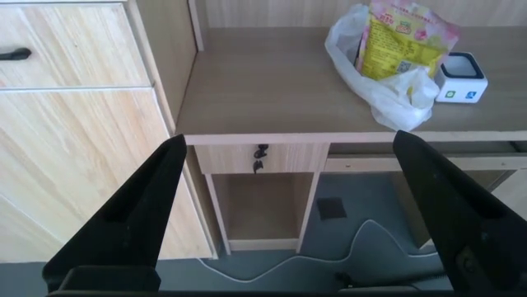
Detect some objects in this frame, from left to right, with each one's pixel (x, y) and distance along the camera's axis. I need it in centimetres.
1. wooden cabinet: [94, 44]; 39.0 cm
2. wooden cabinet: [258, 211]; 103.2 cm
3. yellow pink packet: [399, 36]; 50.6 cm
4. white plastic bag: [405, 101]; 50.6 cm
5. white box: [459, 79]; 56.5 cm
6. wooden cabinet: [490, 181]; 73.9 cm

